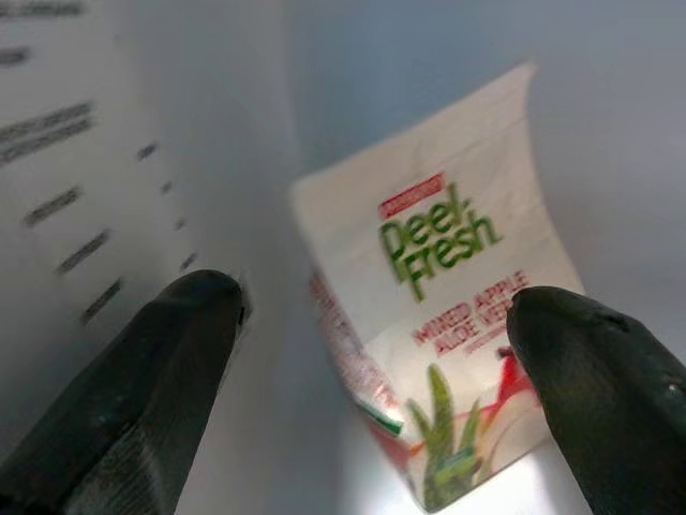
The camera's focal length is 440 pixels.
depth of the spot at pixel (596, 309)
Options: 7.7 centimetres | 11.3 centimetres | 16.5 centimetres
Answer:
7.7 centimetres
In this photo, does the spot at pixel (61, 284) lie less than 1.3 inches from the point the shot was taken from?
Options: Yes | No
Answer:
No
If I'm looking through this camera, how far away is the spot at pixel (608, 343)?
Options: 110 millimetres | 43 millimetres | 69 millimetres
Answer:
69 millimetres
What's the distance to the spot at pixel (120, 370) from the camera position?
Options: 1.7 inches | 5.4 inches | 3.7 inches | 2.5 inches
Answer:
2.5 inches
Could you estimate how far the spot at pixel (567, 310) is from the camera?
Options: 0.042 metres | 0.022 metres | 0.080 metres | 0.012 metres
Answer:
0.080 metres
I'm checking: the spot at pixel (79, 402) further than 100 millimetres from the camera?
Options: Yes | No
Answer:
No
